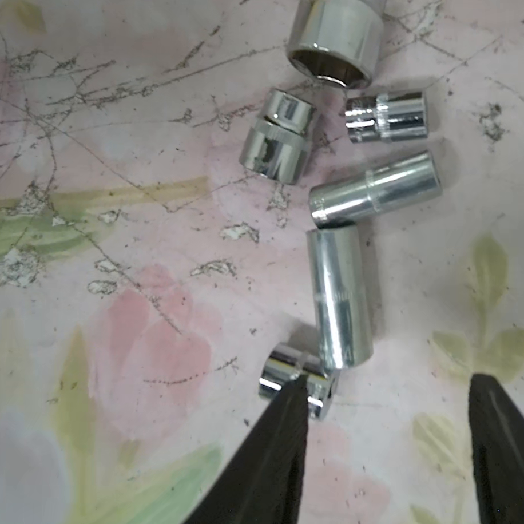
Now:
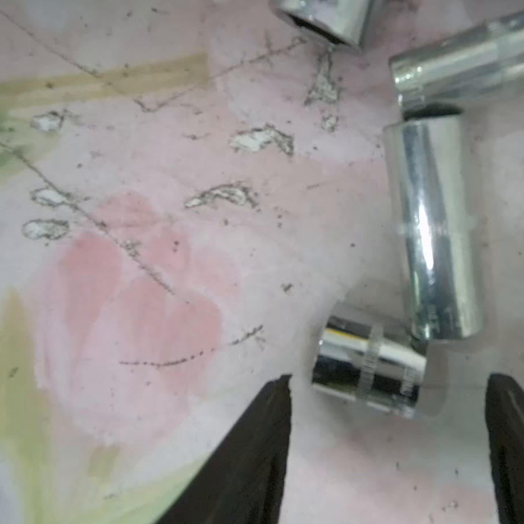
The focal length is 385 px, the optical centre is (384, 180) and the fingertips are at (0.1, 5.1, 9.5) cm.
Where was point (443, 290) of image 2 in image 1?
[343, 336]
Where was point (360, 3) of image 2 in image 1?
[290, 162]
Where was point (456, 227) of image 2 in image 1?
[351, 296]
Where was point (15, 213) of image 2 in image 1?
[84, 275]
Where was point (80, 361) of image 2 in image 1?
[118, 379]
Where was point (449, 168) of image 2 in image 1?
[345, 259]
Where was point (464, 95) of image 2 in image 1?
[352, 214]
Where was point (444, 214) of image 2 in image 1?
[343, 287]
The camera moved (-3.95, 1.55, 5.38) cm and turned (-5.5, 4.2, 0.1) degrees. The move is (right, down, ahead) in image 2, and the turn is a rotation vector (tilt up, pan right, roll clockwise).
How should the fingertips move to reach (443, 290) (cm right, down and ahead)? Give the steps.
Same point in image 1: (343, 336)
Lens distortion: small
Without the rotation = (343, 336) rotated by (5.5, -4.2, -0.1) degrees = (316, 296)
Shift in x = 316 - 443 = -127 px
Pixels from centre = 316 - 384 = -68 px
Depth = (focal length * move right - pixels from centre * move ahead) / shift = (385 * (-3.95) - (-68) * 5.38) / (-127) = (-1520.75 - (-365.84)) / (-127) = -1154.91 / (-127) = 9.1 cm
Right of the camera ~ 1.4 cm
Down from the camera ~ 2.4 cm
From the fingertips = (right, down, depth) - fingertips = (1.4, 2.4, 9.1) - (0.1, 5.1, 9.5) = (1.3, -2.7, -0.4) cm
Between the fingers? no
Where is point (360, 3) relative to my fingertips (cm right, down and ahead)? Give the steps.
Same point in image 1: (290, 162)
Lens distortion: small
Without the rotation = (290, 162) rotated by (5.5, -4.2, -0.1) degrees = (258, 124)
Shift in y = 124 - 3 = 121 px
Pixels from centre = 124 - 180 = -56 px
Depth = (focal length * move down - pixels from centre * move ahead) / shift = (385 * 1.55 - (-56) * 5.38) / 121 = (596.75 - (-301.28)) / 121 = 898.03 / 121 = 7.4 cm
Right of the camera ~ -0.5 cm
Down from the camera ~ -3.2 cm
From the fingertips = (right, down, depth) - fingertips = (-0.5, -3.2, 7.4) - (0.1, 5.1, 9.5) = (-0.6, -8.3, -2.1) cm
Between the fingers? no
